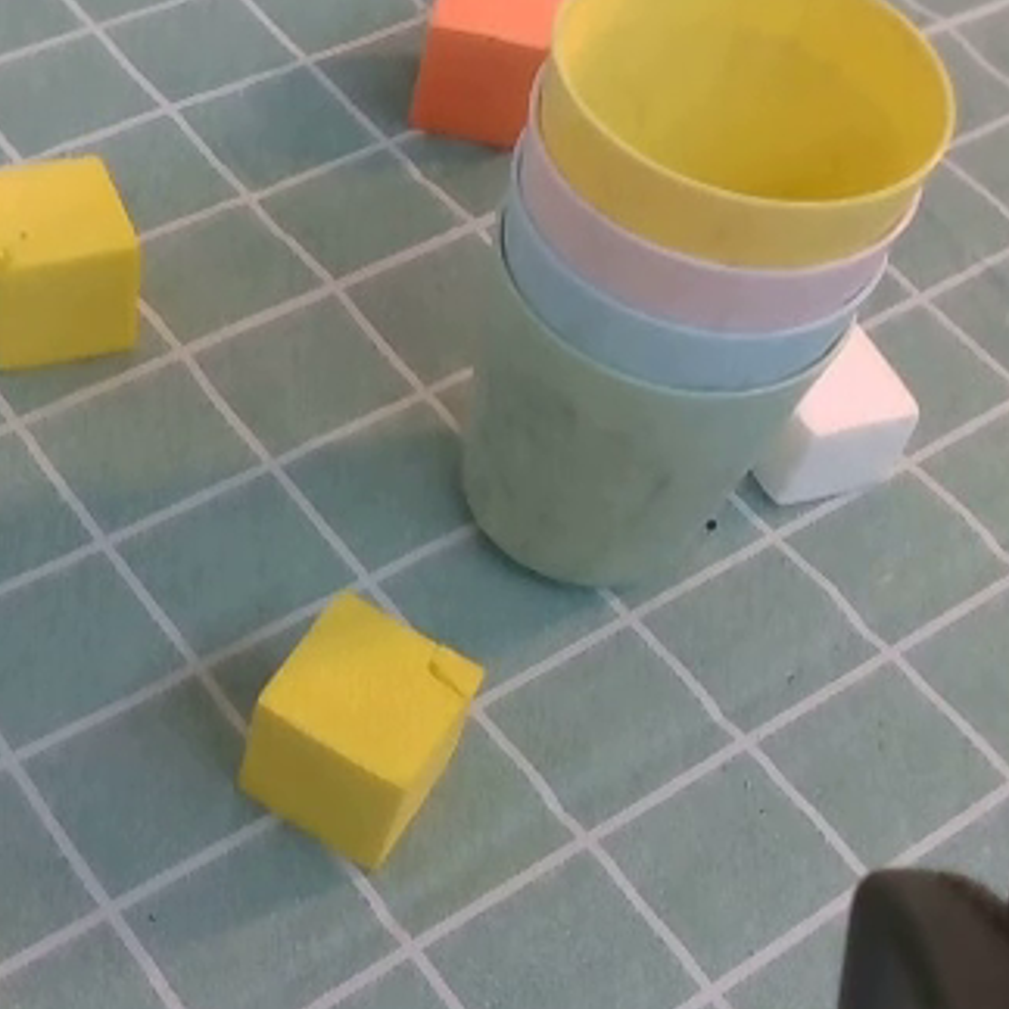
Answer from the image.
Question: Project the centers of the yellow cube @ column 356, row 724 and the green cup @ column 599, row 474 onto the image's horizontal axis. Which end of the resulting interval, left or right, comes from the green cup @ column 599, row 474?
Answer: Right

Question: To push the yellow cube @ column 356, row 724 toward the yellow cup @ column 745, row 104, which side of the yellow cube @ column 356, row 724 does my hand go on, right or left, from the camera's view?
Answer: Left

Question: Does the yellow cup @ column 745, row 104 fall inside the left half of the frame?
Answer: No

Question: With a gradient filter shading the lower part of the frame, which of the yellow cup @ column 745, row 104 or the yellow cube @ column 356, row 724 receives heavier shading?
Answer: The yellow cube

